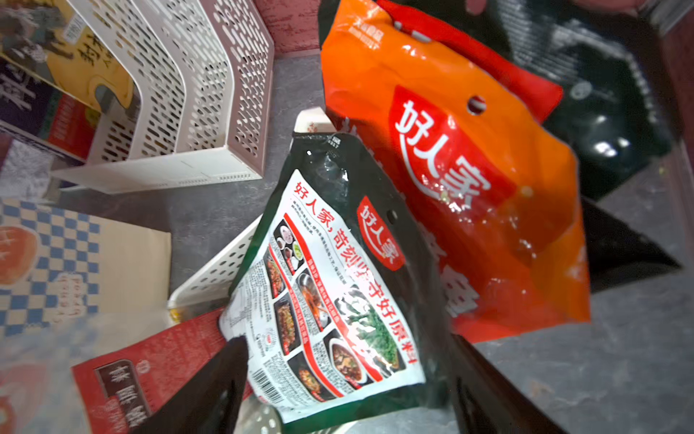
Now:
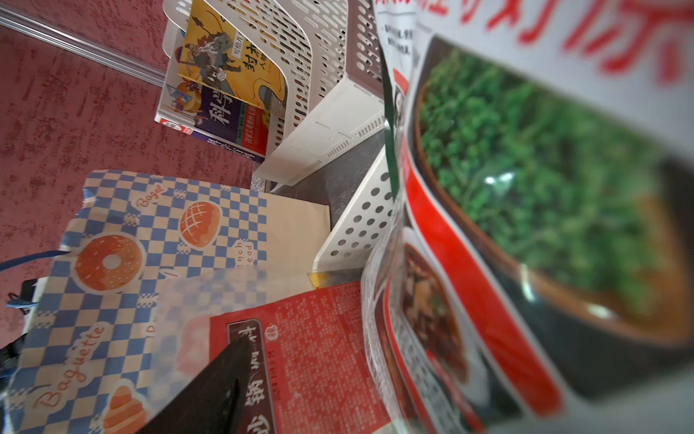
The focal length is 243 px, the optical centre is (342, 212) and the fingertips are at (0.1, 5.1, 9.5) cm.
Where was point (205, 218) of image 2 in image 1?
[14, 248]
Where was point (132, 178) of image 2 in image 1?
out of view
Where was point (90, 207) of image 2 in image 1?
out of view
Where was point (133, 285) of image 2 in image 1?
out of view
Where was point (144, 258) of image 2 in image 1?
out of view
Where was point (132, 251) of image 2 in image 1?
out of view
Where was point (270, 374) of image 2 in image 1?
[147, 399]
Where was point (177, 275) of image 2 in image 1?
out of view
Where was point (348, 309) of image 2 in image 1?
[209, 333]
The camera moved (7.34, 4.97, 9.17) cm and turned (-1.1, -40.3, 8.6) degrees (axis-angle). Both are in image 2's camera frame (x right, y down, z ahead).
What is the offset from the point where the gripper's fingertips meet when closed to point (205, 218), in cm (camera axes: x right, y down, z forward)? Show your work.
Same point in image 1: (14, 248)
Lens distortion: small
With the camera's turn undone = (14, 248) rotated by (1.1, 40.3, -8.6) degrees = (290, 250)
Parallax in x = 290 - 205 = 85 px
Pixels from centre = 290 - 342 = -52 px
Depth = (focal length * move right - pixels from centre * move ahead) / parallax = (243 * 7.34 - (-52) * 9.17) / 85 = (1783.62 - (-476.84)) / 85 = 2260.46 / 85 = 26.6 cm
Right of the camera = (x - centre x) * depth / focal length = (205 - 342) * 26.6 / 243 = -15.0 cm
Down from the camera = (y - centre y) * depth / focal length = (218 - 212) * 26.6 / 243 = 0.7 cm
From the fingertips = (right, down, depth) - fingertips = (-15.0, 0.7, 26.6) - (0.1, 5.1, 9.5) = (-15.1, -4.4, 17.1) cm
Between the fingers? no
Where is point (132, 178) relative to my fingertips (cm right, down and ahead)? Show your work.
Same point in image 1: out of view, so can't triangulate
Estimated depth: about 23.4 cm
Right of the camera: about -20.3 cm
Down from the camera: about -3.1 cm
From the fingertips = (right, down, depth) - fingertips = (-20.3, -3.1, 23.4) - (0.1, 5.1, 9.5) = (-20.4, -8.2, 13.9) cm
Between the fingers? no
